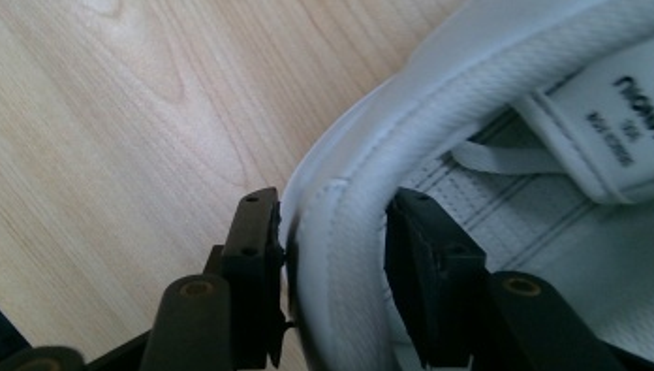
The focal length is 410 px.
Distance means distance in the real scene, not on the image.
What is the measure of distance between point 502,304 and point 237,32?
123 mm

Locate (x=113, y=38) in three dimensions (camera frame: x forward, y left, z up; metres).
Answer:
(0.143, 0.077, 0.053)

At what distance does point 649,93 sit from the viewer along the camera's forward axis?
0.297 ft

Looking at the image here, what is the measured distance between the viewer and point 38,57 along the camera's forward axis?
143 millimetres

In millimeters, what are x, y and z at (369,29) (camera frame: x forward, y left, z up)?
(145, -15, 55)

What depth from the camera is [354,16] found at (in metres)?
0.14

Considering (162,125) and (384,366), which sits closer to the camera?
(384,366)

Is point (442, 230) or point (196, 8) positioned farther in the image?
point (196, 8)

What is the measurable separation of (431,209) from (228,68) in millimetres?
94

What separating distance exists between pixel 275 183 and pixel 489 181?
0.248ft

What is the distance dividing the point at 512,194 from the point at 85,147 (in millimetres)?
149

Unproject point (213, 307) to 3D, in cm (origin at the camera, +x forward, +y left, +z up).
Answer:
(6.2, 1.8, -1.9)

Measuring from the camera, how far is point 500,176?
0.12 m

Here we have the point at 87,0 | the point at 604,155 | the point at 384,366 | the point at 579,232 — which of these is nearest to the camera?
the point at 384,366

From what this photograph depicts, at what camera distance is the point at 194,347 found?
0.05 metres

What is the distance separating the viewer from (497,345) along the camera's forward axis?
0.203 ft

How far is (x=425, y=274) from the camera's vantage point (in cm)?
7.8

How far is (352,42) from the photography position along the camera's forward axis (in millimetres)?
146

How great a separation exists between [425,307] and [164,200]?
0.11 meters

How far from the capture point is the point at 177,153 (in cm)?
15.2

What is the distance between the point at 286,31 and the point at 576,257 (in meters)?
0.12

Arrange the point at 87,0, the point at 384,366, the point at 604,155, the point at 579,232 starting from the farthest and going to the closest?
the point at 87,0
the point at 579,232
the point at 604,155
the point at 384,366

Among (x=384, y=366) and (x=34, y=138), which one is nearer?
(x=384, y=366)
